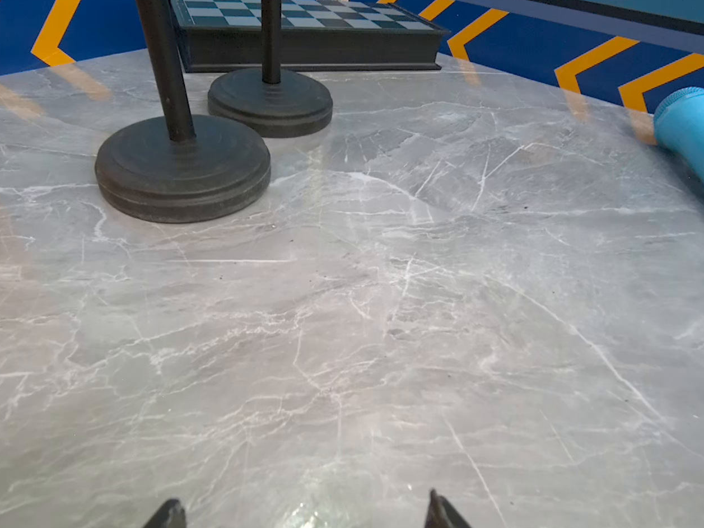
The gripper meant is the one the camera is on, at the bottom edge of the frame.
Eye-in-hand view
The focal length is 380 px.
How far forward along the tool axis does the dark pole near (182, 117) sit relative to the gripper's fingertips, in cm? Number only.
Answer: 20.0
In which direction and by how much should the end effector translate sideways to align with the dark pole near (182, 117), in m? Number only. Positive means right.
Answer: -0.079
